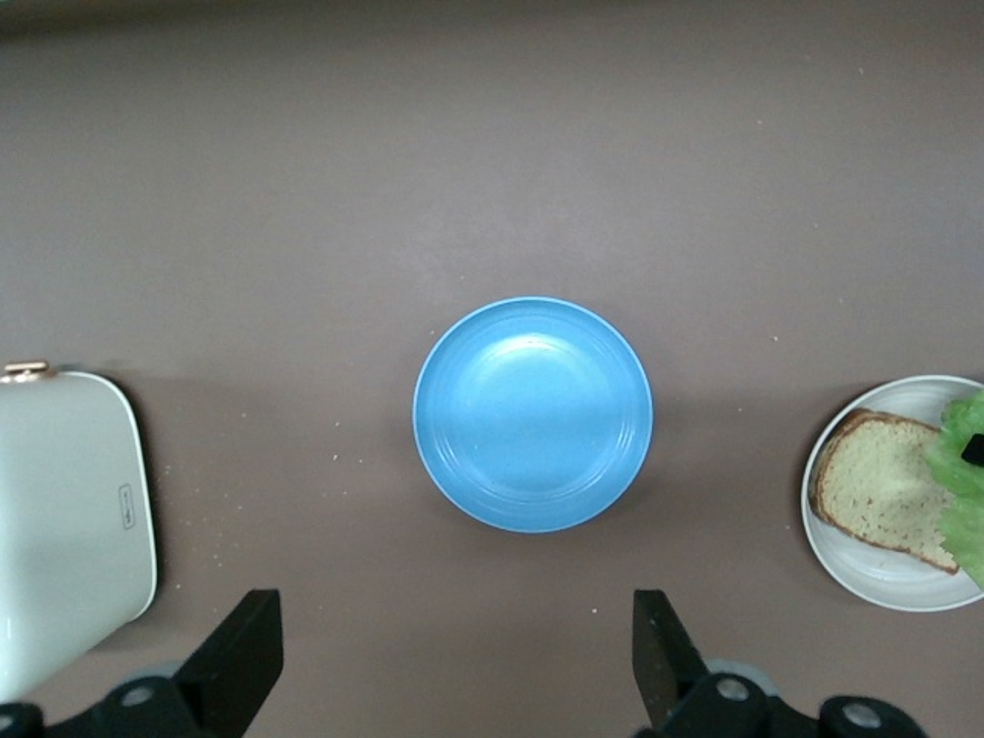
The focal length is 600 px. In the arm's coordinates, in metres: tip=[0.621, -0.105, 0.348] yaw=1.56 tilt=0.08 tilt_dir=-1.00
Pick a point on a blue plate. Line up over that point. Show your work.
Blue plate: at (531, 400)
Going straight down, the gripper lands at: (511, 395)
Offset right in the picture ≈ 0.016 m
Offset up in the picture ≈ -0.005 m
Picture right, in the arm's axes = (cos(yaw), sin(yaw)) = (cos(1.56), sin(1.56)) = (0.011, 1.000)
Picture up, in the arm's axes = (-sin(yaw), cos(yaw)) = (-1.000, 0.011)
Move = offset right × picture right + offset up × picture up = 0.016 × (0.011, 1.000) + (-0.005) × (-1.000, 0.011) = (0.005, 0.016) m
Target = tip + move = (0.621, -0.105) + (0.005, 0.016) = (0.626, -0.089) m
Distance to move = √(0.005² + 0.016²) = 0.017 m
Lined up before moving (within 0.02 m)? 0.017 < 0.02, so yes
